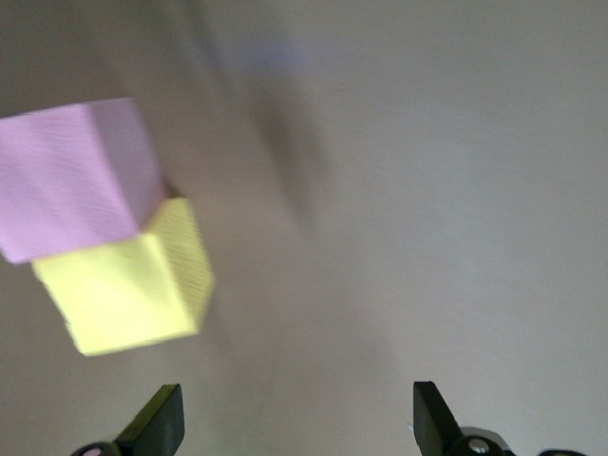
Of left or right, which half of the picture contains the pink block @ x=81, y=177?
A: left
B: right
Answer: A: left
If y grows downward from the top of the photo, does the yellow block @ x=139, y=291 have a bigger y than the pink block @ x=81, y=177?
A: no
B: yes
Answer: B: yes
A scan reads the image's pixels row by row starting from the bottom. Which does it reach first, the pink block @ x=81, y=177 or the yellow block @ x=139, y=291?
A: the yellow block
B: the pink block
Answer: A: the yellow block
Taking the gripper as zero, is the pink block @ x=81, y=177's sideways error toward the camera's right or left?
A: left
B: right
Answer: A: left
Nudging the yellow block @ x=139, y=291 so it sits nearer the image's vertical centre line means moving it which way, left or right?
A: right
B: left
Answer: A: right
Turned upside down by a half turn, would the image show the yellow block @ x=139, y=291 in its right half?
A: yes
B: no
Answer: A: yes
